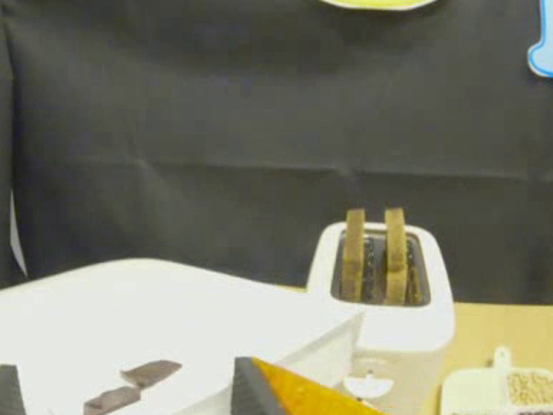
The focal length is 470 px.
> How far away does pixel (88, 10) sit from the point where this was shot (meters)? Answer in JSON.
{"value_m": 0.693}
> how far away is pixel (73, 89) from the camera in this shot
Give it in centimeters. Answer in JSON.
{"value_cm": 75.0}
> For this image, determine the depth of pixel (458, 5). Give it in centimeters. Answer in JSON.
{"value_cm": 59.8}
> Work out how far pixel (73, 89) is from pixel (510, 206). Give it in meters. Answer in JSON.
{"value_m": 0.810}
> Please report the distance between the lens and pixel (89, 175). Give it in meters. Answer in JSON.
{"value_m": 0.811}
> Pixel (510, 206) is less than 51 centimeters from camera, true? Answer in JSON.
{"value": false}
